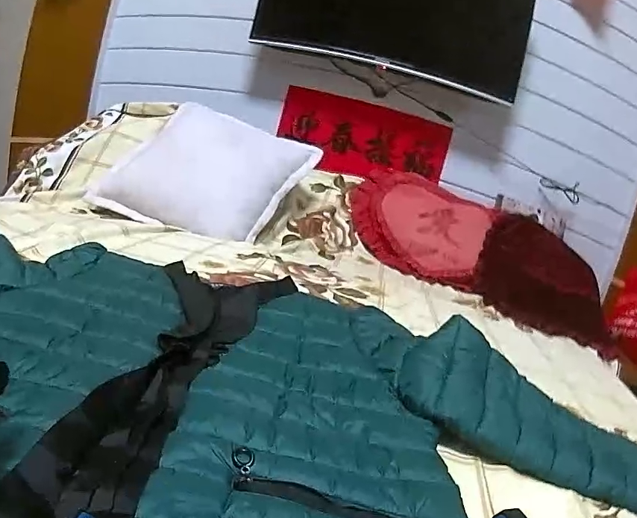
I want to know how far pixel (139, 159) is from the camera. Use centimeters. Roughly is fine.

From the viewpoint of this photo, pixel (139, 159) is 101 cm away.

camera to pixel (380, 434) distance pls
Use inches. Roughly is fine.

The range from the camera to pixel (380, 434) is 13 in.

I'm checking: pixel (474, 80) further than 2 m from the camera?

no

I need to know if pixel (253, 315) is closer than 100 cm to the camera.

yes

